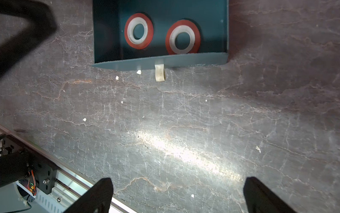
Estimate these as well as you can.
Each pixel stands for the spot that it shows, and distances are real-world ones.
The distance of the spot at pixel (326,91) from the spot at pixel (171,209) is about 11.0 inches.
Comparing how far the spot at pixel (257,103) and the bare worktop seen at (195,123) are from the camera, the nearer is the spot at pixel (257,103).
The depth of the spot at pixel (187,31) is 8.4 inches.
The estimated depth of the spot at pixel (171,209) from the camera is 10.0 inches.
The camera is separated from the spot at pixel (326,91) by 6.6 inches.
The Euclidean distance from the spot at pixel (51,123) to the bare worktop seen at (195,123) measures 13.4 inches.
